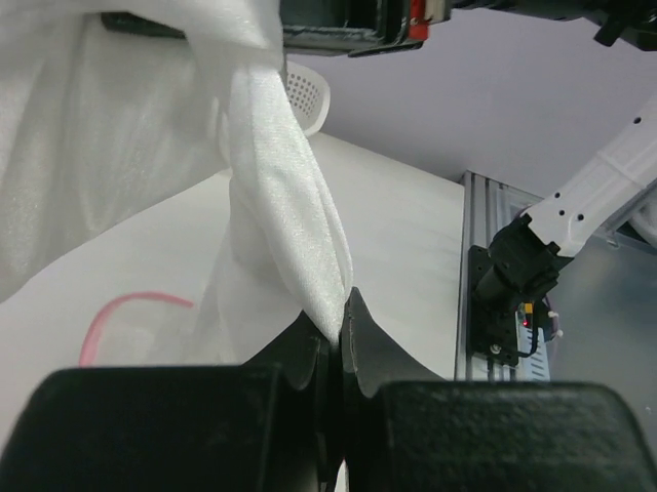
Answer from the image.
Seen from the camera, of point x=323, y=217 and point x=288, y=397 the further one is point x=323, y=217.
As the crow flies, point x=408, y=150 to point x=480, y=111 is 15.3 cm.
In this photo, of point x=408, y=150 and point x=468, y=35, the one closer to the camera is point x=468, y=35.
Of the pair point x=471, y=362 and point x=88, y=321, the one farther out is point x=471, y=362.
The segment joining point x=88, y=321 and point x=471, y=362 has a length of 45.2 cm.
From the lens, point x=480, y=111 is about 71.0 cm away.
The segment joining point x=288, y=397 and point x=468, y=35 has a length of 71.8 cm.
